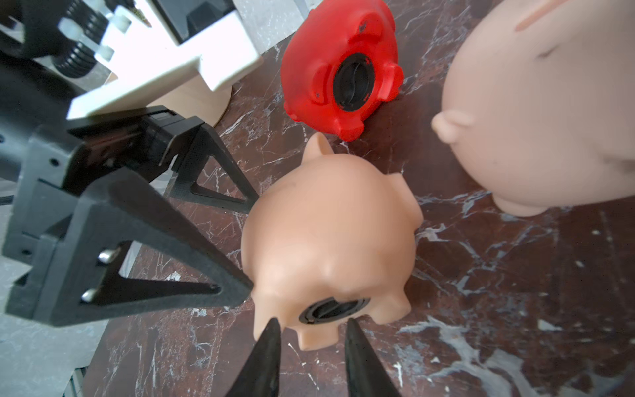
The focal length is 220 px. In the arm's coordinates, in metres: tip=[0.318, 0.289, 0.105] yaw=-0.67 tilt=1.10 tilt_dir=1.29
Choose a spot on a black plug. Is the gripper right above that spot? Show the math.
Black plug: at (335, 308)
Where the gripper would land: (390, 330)
Gap right in the image: about -0.006 m
Gap up in the image: about 0.009 m
Image right, in the arm's axes = (cos(yaw), sin(yaw)) = (cos(-0.67), sin(-0.67)) = (0.784, -0.621)
Image up, in the arm's axes = (-sin(yaw), cos(yaw)) = (0.621, 0.784)
Move = gap right * image right + gap up * image up = -0.006 * (0.784, -0.621) + 0.009 * (0.621, 0.784) = (0.001, 0.011) m
Target = tip + move = (0.318, 0.289) + (0.001, 0.011) = (0.319, 0.300) m
Length of the move = sqrt(0.001^2 + 0.011^2) = 0.011 m
Lined up (within 0.02 m)? 0.011 < 0.02, so yes
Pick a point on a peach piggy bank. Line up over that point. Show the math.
Peach piggy bank: at (330, 223)
Where the gripper would land: (390, 330)
Gap right in the image: about 0.010 m (measured in the arm's xy plane; from this camera angle, the point appears left of the landing spot)
Gap up in the image: about 0.042 m
Image right, in the arm's axes = (cos(yaw), sin(yaw)) = (cos(-0.67), sin(-0.67)) = (0.784, -0.621)
Image up, in the arm's axes = (-sin(yaw), cos(yaw)) = (0.621, 0.784)
Move = gap right * image right + gap up * image up = 0.010 * (0.784, -0.621) + 0.042 * (0.621, 0.784) = (0.034, 0.027) m
Target = tip + move = (0.318, 0.289) + (0.034, 0.027) = (0.352, 0.316) m
Length of the move = sqrt(0.034^2 + 0.027^2) = 0.043 m
Lined up before the move (within 0.02 m)? 0.043 >= 0.02, so no
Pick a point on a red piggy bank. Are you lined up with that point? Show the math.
Red piggy bank: at (343, 68)
Where the gripper would land: (390, 330)
Gap right in the image: about 0.017 m (measured in the arm's xy plane; from this camera angle, the point appears left of the landing spot)
Gap up in the image: about 0.180 m
Image right, in the arm's axes = (cos(yaw), sin(yaw)) = (cos(-0.67), sin(-0.67)) = (0.784, -0.621)
Image up, in the arm's axes = (-sin(yaw), cos(yaw)) = (0.621, 0.784)
Move = gap right * image right + gap up * image up = 0.017 * (0.784, -0.621) + 0.180 * (0.621, 0.784) = (0.125, 0.131) m
Target = tip + move = (0.318, 0.289) + (0.125, 0.131) = (0.443, 0.420) m
Length of the move = sqrt(0.125^2 + 0.131^2) = 0.181 m
Lined up (within 0.02 m)? 0.181 >= 0.02, so no
